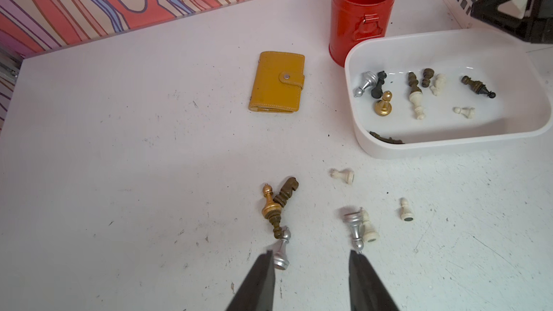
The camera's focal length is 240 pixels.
Input: After a left-right flip of the image, is the red cup to the left or right of the silver pawn?
Output: Left
Input: If someone blew on the red cup from the side facing away from the middle of the photo, which way would it drift in the image, left or right?
Output: Left
Input: Ranking the objects by how close they appear to the image's bottom edge, closest first, does the silver pawn rank above the red cup?
Output: Yes
